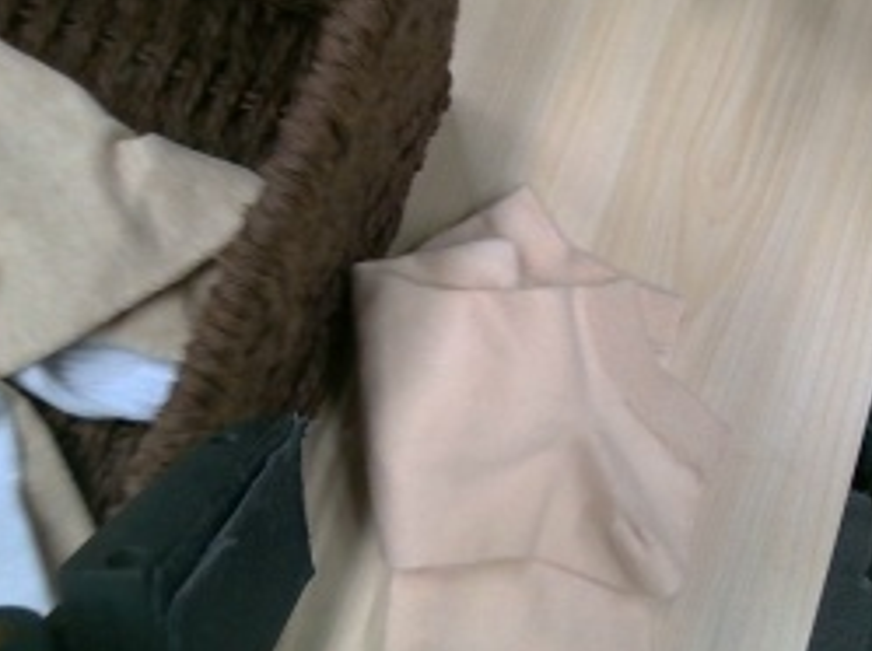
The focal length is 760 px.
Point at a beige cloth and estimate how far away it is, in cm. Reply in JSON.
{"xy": [548, 446], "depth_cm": 23.7}
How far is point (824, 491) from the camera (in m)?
0.251
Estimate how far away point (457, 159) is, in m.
0.247
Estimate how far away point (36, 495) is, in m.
0.200
